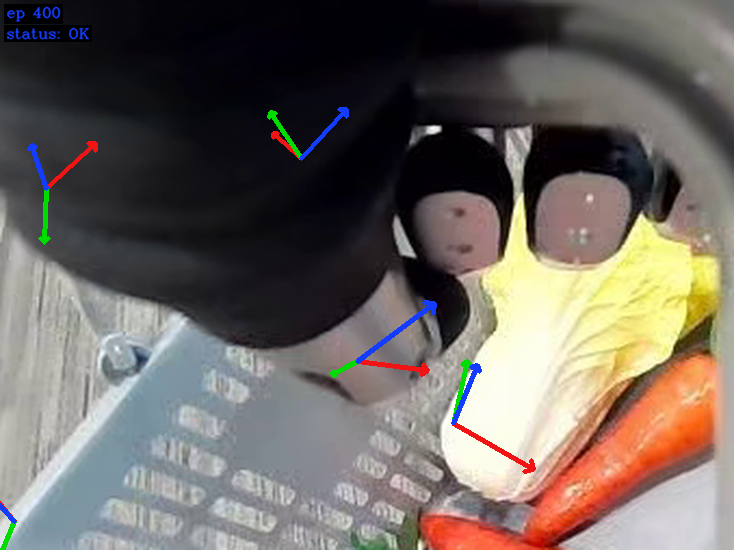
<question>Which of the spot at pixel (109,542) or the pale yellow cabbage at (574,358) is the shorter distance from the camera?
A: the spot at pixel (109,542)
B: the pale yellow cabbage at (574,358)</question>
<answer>A: the spot at pixel (109,542)</answer>
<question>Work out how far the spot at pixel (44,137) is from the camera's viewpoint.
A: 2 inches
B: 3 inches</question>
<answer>A: 2 inches</answer>
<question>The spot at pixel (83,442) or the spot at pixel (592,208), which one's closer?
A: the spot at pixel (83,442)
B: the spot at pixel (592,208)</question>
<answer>B: the spot at pixel (592,208)</answer>
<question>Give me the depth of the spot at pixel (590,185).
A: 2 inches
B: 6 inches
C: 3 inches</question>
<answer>C: 3 inches</answer>
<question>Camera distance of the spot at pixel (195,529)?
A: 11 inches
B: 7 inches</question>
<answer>A: 11 inches</answer>
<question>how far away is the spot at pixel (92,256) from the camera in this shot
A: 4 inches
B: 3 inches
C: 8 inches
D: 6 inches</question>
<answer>B: 3 inches</answer>
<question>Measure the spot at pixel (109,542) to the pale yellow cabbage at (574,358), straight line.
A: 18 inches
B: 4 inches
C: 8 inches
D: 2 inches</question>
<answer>C: 8 inches</answer>
